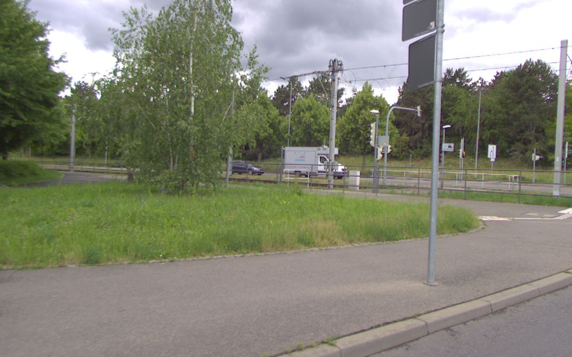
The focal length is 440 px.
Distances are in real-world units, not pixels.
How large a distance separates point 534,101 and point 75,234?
6740cm

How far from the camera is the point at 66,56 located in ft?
66.7

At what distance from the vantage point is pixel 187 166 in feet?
40.1

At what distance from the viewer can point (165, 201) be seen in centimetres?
1032

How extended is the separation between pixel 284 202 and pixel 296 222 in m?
2.25

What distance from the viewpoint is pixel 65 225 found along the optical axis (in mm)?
7380

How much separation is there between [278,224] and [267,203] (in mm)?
3075

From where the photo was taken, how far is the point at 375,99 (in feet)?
161

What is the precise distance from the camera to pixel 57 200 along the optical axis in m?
10.2

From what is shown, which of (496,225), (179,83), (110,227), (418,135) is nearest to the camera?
(110,227)

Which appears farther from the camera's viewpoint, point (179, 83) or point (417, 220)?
point (179, 83)

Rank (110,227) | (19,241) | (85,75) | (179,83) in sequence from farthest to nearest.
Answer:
(85,75)
(179,83)
(110,227)
(19,241)

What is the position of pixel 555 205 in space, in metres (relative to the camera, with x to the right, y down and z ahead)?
(9.89, 0.95, 15.97)

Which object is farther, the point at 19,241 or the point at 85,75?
the point at 85,75

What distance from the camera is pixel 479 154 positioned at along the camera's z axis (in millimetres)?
54356

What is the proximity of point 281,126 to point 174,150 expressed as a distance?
45081mm

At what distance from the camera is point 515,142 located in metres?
66.7

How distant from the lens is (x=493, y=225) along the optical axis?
10524mm

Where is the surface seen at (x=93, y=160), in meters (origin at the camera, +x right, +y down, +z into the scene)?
(-8.47, -0.79, 19.36)

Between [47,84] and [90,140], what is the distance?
4.68m

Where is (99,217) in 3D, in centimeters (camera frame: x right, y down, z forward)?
(-329, 66, 778)

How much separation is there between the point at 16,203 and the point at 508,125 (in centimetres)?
6800

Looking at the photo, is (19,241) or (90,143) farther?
(90,143)
